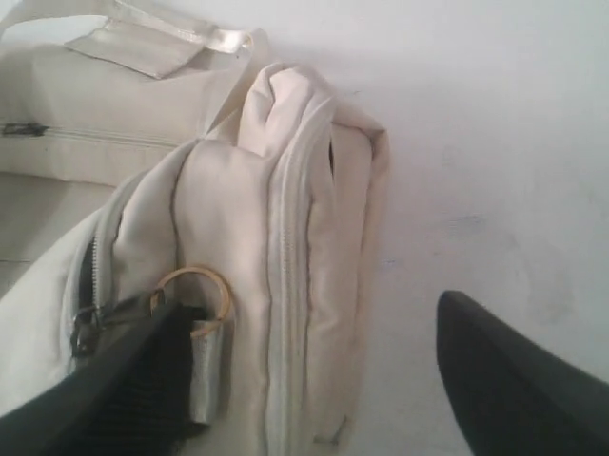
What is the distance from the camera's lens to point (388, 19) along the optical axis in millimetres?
393

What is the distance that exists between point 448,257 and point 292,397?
0.176 meters

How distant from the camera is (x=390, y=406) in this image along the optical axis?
0.958 ft

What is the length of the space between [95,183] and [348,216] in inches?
7.42

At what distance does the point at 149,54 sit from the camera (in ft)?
1.209

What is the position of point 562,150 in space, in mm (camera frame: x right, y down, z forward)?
(182, -42, 332)

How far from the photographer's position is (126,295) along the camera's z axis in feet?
0.625

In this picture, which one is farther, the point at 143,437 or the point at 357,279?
the point at 357,279

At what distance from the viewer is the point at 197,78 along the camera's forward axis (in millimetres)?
356

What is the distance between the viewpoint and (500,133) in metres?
0.345

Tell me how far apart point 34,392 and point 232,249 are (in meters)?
0.087

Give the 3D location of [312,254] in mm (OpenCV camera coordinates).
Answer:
(4, 17, 185)

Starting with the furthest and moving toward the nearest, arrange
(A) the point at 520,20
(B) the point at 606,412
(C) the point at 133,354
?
(A) the point at 520,20 → (C) the point at 133,354 → (B) the point at 606,412

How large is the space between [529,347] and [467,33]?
0.348m

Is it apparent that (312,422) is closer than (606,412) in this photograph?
No

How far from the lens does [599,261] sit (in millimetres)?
302

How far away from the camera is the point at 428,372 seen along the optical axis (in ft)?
0.968
